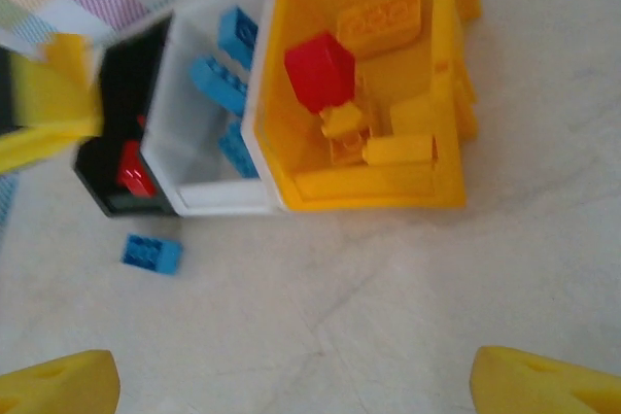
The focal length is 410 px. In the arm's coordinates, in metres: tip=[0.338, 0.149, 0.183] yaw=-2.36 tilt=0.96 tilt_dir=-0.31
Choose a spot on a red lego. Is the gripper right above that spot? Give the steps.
Red lego: at (319, 66)
Going straight down, the gripper lands at: (461, 365)
Offset right in the image ≈ -0.034 m
Offset up in the image ≈ 0.165 m
Image right, in the arm's axes = (cos(yaw), sin(yaw)) = (cos(-2.36), sin(-2.36)) = (-0.710, -0.704)
Image up, in the arm's axes = (-sin(yaw), cos(yaw)) = (0.704, -0.710)
Move = offset right * image right + offset up * image up = -0.034 * (-0.710, -0.704) + 0.165 * (0.704, -0.710) = (0.140, -0.093) m
Goal = tip + move = (0.338, 0.149) + (0.140, -0.093) = (0.478, 0.056) m
Distance to move = sqrt(0.140^2 + (-0.093)^2) = 0.168 m
Lined up (within 0.02 m)? 0.168 >= 0.02, so no
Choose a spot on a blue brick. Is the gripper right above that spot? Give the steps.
Blue brick: at (150, 253)
Going straight down, the gripper lands at: (461, 365)
Offset right in the image ≈ -0.260 m
Offset up in the image ≈ 0.103 m
Image right, in the arm's axes = (cos(yaw), sin(yaw)) = (cos(-2.36), sin(-2.36)) = (-0.710, -0.704)
Image up, in the arm's axes = (-sin(yaw), cos(yaw)) = (0.704, -0.710)
Move = offset right * image right + offset up * image up = -0.260 * (-0.710, -0.704) + 0.103 * (0.704, -0.710) = (0.257, 0.110) m
Goal = tip + move = (0.338, 0.149) + (0.257, 0.110) = (0.595, 0.259) m
Distance to move = sqrt(0.257^2 + 0.110^2) = 0.280 m
Lined up (within 0.02 m)? 0.280 >= 0.02, so no
